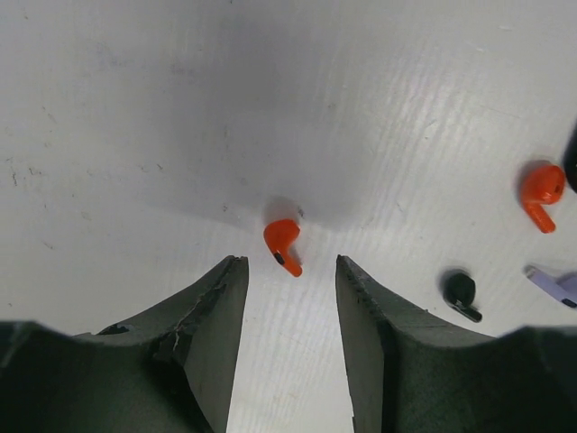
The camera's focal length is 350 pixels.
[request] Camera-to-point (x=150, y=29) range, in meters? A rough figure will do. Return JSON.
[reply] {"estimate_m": 0.13}
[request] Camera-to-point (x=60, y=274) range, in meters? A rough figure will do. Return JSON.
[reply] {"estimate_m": 0.19}
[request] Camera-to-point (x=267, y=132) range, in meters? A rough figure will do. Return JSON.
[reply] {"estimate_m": 0.15}
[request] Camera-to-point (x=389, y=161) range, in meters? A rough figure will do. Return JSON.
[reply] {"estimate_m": 0.15}
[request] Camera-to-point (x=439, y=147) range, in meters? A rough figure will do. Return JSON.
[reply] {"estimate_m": 0.14}
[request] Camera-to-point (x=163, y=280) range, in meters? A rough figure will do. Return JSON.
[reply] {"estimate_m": 0.18}
